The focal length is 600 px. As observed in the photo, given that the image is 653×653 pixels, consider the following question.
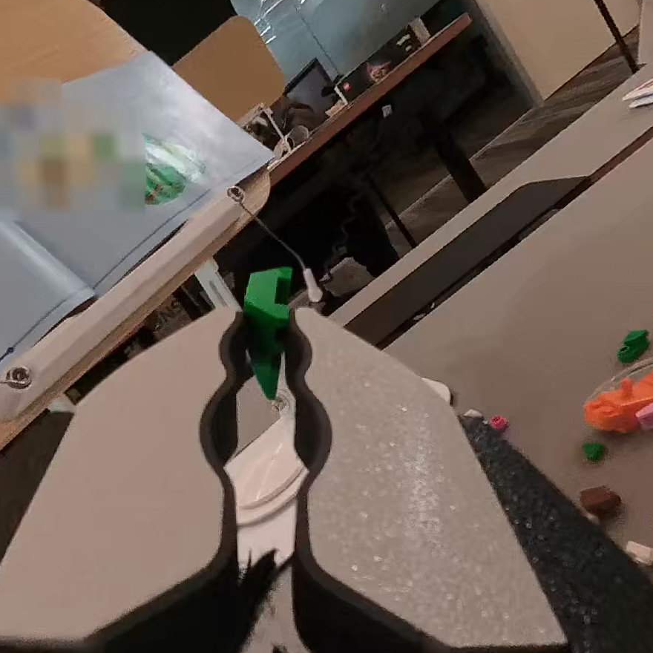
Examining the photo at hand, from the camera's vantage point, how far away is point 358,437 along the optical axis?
91mm

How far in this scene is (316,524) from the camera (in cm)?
7.5

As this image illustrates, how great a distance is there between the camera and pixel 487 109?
4.30 m

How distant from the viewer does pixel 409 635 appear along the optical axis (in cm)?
6.4

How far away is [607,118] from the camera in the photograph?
62.2 cm

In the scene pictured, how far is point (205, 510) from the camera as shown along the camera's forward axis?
0.08 metres

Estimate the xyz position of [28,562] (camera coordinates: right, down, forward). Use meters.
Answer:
(-0.036, 0.028, 0.066)

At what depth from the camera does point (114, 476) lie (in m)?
0.08

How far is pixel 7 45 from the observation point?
1.239 ft

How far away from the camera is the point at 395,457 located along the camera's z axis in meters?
0.09
